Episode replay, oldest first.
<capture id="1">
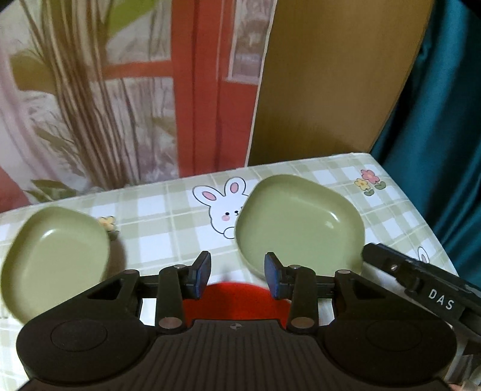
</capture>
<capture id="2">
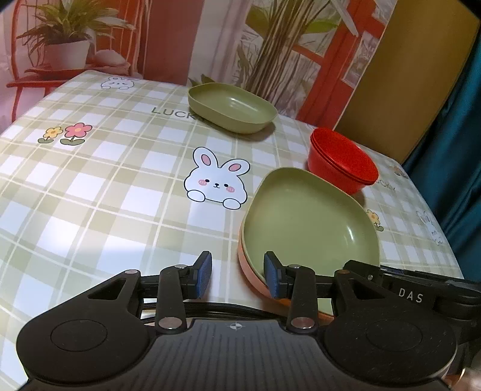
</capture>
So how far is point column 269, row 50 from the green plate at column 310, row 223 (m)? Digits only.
0.39
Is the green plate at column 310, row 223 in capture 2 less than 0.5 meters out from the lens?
yes
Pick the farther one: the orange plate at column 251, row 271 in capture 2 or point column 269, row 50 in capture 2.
point column 269, row 50 in capture 2
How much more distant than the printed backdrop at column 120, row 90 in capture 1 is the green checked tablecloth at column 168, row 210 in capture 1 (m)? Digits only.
0.06
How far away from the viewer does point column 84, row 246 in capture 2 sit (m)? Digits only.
0.16
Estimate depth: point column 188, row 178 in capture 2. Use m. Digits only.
0.24
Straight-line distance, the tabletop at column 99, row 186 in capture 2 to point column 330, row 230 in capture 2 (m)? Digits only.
0.25
